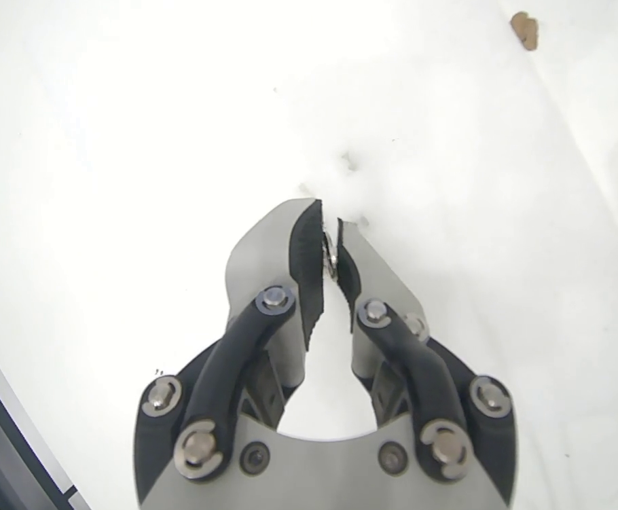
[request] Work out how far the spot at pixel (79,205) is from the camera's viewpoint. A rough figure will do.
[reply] About 8 inches
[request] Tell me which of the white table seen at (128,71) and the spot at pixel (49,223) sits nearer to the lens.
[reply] The white table seen at (128,71)
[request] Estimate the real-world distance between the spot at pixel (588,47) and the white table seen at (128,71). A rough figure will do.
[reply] About 8 inches
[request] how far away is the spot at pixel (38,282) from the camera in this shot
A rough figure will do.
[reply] About 9 inches
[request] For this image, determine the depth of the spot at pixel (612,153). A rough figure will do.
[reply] About 4 inches
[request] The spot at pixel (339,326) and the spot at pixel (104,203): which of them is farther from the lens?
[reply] The spot at pixel (104,203)
